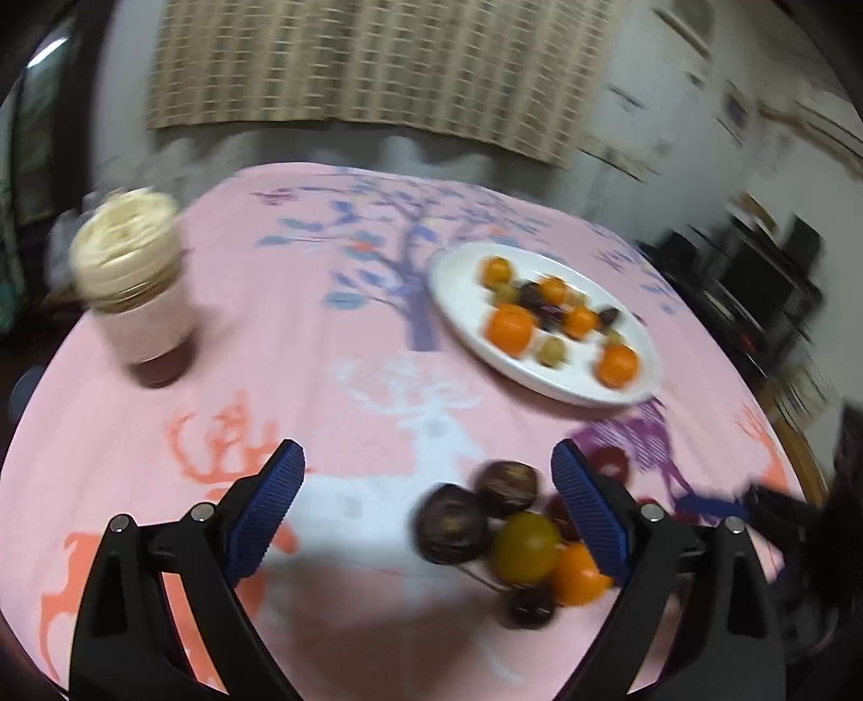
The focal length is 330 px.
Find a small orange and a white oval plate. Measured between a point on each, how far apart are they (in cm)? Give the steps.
Small orange: at (511, 324), depth ≈ 25.7 cm
White oval plate: at (459, 295), depth ≈ 32.8 cm
Offset in the image plane ≈ 4.9 cm
Depth offset = 32.8 − 25.7 = 7.1 cm
Distance = √(offset in the image plane² + depth offset²) = √(4.9² + 7.1²) = 8.6 cm
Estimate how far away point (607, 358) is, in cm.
26.8
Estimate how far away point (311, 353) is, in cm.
23.9
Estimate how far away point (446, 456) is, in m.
0.204
